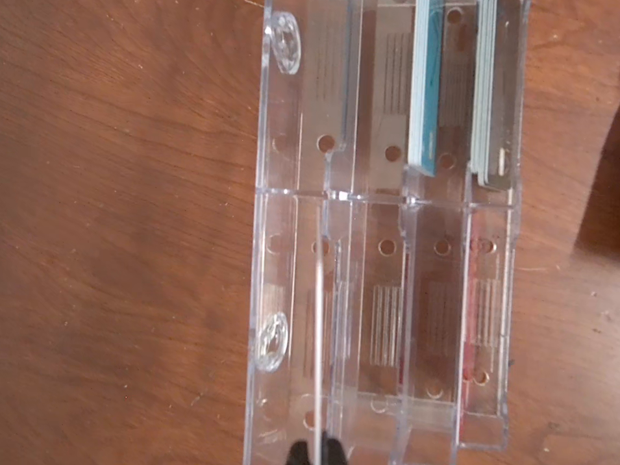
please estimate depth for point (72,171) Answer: approx. 25.8 centimeters
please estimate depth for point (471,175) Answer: approx. 17.2 centimeters
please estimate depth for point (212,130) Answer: approx. 24.1 centimeters
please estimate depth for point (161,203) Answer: approx. 24.9 centimeters
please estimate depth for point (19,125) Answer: approx. 26.2 centimeters
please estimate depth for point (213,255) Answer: approx. 24.5 centimeters
